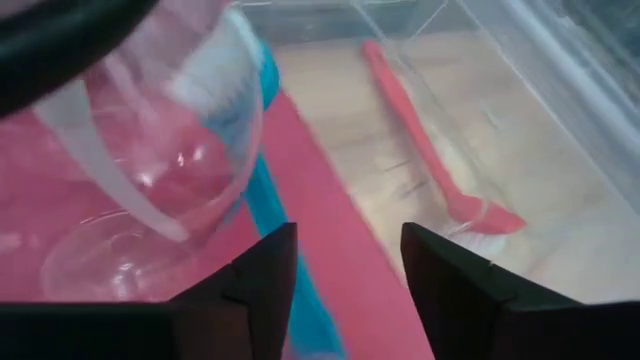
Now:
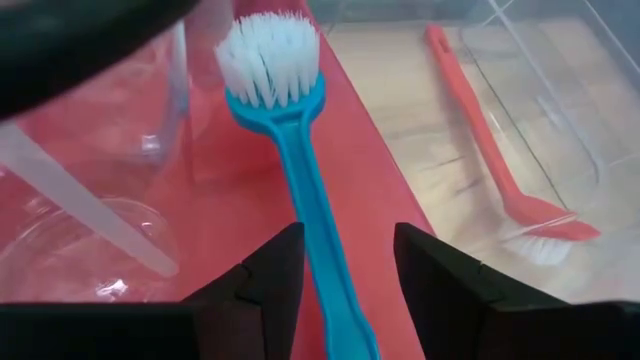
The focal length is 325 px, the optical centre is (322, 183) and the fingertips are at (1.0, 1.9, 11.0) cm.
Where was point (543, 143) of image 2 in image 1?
[481, 145]
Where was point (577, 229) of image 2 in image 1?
[509, 222]
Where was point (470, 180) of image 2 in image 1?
[415, 183]
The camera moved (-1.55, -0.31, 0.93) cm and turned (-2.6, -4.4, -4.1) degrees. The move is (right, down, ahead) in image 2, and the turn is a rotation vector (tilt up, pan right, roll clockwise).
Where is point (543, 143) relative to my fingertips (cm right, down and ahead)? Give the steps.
In image 1: (481, 145)
Lens distortion: small
With the camera's turn undone = (481, 145) rotated by (2.6, 4.4, 4.1) degrees = (517, 141)
Parallax in x = 517 - 543 = -26 px
Pixels from centre = 517 - 322 = 195 px
Depth = (focal length * move right - pixels from centre * move ahead) / parallax = (325 * (-1.55) - 195 * 0.93) / (-26) = (-503.75 - 181.35) / (-26) = -685.1 / (-26) = 26.4 cm
Right of the camera ~ 18.2 cm
Down from the camera ~ -3.3 cm
From the fingertips = (right, down, depth) - fingertips = (18.2, -3.3, 26.4) - (1.0, 1.9, 11.0) = (17.2, -5.2, 15.4) cm
Between the fingers? no
